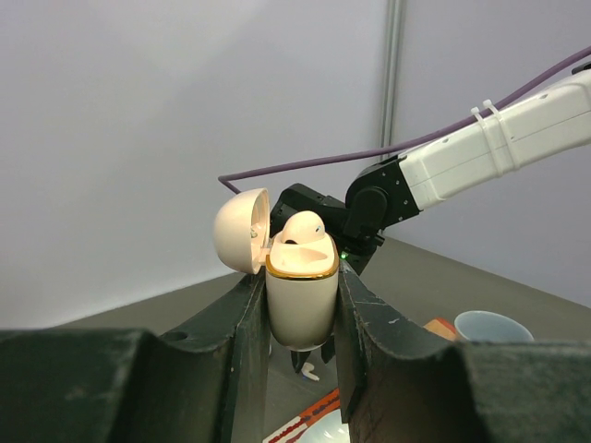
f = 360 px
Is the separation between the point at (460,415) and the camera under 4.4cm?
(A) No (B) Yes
B
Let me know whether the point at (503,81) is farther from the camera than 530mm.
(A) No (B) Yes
B
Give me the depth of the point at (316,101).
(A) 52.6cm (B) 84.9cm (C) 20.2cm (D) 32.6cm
B
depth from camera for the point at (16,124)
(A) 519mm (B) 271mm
A
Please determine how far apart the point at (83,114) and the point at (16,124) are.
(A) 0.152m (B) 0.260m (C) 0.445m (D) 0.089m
D
